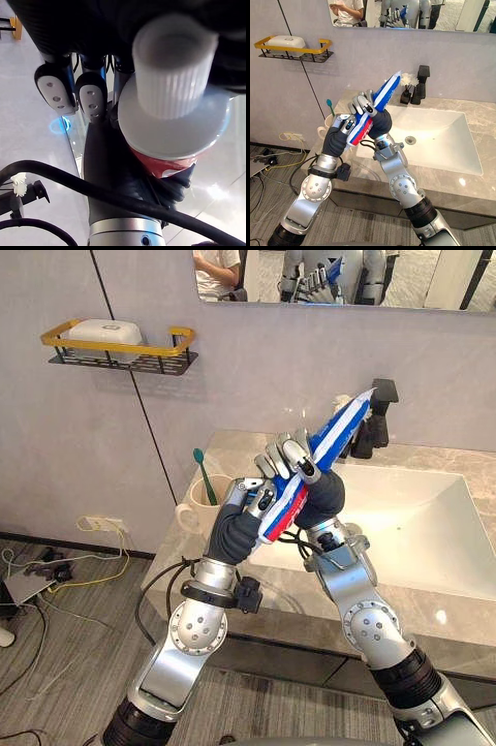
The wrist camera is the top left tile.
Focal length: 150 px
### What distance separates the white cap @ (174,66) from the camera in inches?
2.1

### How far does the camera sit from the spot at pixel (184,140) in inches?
3.2

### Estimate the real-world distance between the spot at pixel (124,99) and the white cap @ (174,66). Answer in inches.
1.8

